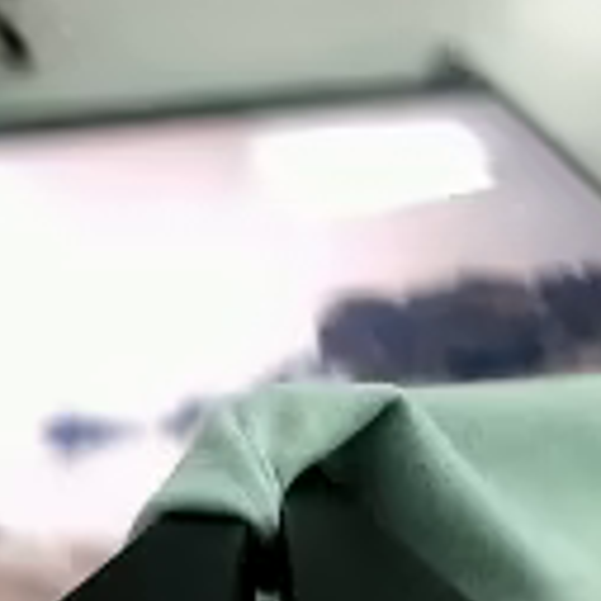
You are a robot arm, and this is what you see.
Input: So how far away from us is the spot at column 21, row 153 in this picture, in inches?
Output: 39.3 inches
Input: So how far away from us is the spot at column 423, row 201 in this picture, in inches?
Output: 44.8 inches
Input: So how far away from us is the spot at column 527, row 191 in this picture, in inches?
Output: 47.4 inches
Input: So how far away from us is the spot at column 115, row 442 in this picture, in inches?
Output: 32.1 inches
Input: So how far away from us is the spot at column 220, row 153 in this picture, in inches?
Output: 42.9 inches
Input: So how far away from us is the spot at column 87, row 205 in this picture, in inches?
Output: 39.1 inches
